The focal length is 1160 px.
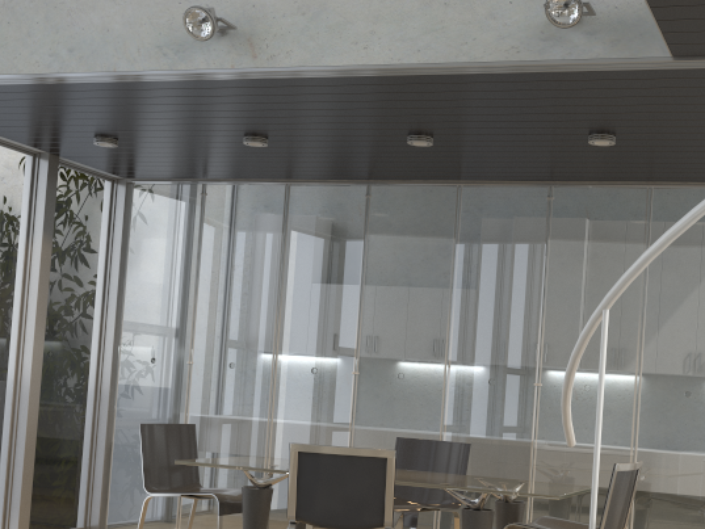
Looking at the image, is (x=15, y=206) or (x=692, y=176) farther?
(x=15, y=206)

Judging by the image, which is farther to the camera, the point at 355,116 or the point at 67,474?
the point at 67,474

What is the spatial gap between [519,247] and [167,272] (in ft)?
9.01

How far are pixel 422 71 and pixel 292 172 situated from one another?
3.01 metres

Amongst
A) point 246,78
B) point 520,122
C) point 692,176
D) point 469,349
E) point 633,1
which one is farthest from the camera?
point 469,349

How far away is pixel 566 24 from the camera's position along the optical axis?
491cm

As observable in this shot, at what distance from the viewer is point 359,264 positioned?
8.32 m

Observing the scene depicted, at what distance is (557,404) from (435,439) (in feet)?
2.98

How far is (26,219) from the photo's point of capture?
27.4ft

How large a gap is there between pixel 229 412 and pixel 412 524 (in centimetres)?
236

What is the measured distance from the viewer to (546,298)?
25.4 ft

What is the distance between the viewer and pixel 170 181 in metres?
9.04

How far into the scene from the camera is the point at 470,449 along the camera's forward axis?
25.8ft

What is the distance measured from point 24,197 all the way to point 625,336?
4.22m

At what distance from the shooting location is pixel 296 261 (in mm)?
8576

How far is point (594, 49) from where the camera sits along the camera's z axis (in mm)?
5013

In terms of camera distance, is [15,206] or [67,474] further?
[67,474]

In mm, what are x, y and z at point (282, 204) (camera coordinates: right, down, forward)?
(-503, -438, 8685)

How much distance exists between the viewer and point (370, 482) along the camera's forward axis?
582 centimetres

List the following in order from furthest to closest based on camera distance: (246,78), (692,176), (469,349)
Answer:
(469,349) > (692,176) > (246,78)

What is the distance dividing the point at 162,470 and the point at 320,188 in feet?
8.06

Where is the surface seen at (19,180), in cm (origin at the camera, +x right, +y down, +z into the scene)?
(-226, -56, 826)

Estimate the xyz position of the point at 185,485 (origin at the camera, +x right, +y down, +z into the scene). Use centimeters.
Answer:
(-104, 138, 734)
